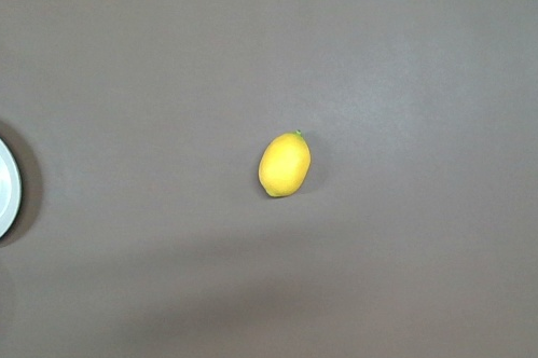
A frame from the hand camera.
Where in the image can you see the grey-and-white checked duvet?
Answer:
grey-and-white checked duvet not visible
